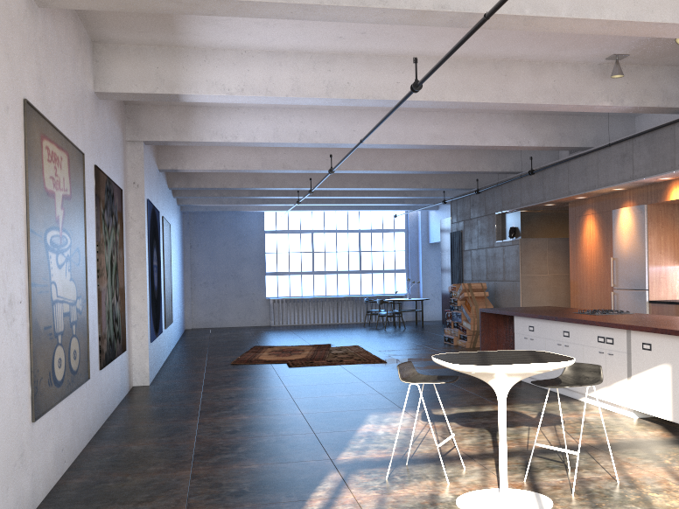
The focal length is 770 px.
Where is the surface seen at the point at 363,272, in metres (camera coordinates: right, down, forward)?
(0.78, 0.58, 25.03)

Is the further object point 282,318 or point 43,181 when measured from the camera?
point 282,318

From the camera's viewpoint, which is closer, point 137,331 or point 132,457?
point 132,457

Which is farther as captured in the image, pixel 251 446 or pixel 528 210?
pixel 528 210

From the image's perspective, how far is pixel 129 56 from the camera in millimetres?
8348

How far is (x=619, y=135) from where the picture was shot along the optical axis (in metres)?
12.3

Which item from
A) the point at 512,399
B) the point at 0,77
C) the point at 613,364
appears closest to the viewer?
the point at 0,77

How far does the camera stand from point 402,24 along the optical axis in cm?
615

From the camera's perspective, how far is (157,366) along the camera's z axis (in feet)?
41.3

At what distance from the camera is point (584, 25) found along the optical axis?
621 cm

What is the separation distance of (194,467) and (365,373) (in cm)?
577

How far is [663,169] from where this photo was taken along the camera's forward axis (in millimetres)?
9738

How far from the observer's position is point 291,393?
9994mm

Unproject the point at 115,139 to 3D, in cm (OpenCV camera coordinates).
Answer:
(-279, -143, 990)

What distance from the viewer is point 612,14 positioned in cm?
607

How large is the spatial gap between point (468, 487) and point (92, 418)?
3.97 m

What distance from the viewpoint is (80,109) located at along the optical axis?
24.4 ft

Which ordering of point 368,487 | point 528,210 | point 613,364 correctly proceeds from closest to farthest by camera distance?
1. point 368,487
2. point 613,364
3. point 528,210

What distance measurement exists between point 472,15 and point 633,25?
1.38 metres

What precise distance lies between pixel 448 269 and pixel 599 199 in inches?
407

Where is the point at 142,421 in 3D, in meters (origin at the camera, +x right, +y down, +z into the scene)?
(-2.08, 1.77, 8.27)

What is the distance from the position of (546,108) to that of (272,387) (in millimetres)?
5088

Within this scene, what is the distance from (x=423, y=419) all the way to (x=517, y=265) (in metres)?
7.39
